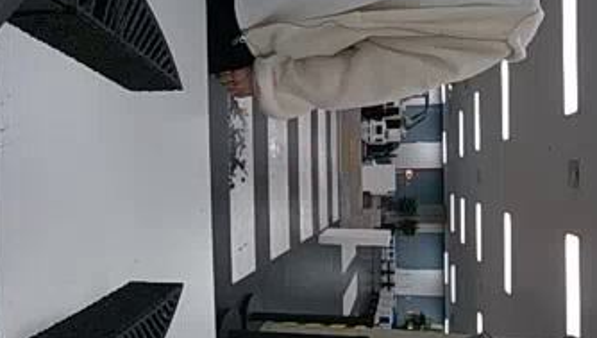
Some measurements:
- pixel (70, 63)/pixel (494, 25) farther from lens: pixel (494, 25)
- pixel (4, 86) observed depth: 0.38 m
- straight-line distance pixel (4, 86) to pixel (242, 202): 2.36 m
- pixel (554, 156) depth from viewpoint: 4.00 m
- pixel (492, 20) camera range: 0.73 m
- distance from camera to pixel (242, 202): 2.72 m
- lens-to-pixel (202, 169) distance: 0.71 m
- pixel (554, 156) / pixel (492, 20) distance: 4.04 m
